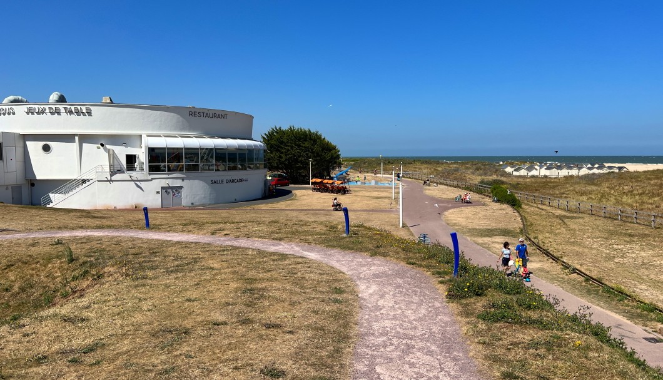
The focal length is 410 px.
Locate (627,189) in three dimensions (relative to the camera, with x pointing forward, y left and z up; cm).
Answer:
(4769, -3453, 7)

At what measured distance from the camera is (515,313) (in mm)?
8852

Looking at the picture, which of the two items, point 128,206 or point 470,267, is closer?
point 470,267

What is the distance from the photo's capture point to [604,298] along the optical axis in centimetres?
1259

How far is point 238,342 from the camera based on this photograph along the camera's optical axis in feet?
25.4

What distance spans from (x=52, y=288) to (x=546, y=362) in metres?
13.3

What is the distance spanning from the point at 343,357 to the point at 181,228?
53.7 ft

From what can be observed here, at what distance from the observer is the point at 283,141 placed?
6150 cm

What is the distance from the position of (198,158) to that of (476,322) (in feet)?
100

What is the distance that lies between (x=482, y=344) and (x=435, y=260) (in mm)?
6812

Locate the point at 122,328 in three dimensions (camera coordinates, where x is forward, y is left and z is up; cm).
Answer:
(873, 446, -296)

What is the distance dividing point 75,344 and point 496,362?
7.87m

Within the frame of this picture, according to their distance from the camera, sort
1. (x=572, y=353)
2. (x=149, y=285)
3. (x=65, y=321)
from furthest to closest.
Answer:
1. (x=149, y=285)
2. (x=65, y=321)
3. (x=572, y=353)

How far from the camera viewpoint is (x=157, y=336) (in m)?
8.16

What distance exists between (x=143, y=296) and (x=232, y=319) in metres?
3.33

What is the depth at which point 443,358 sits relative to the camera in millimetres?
7121

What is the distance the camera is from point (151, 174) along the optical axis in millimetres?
33375

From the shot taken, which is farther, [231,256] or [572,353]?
[231,256]

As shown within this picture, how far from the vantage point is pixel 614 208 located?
31.7 m

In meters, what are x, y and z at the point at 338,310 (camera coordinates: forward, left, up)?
(9.47, -0.17, -2.80)

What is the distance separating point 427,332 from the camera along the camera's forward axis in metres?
8.30

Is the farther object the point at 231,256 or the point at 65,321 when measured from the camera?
the point at 231,256

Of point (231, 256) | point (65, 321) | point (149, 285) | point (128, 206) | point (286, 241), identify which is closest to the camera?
point (65, 321)
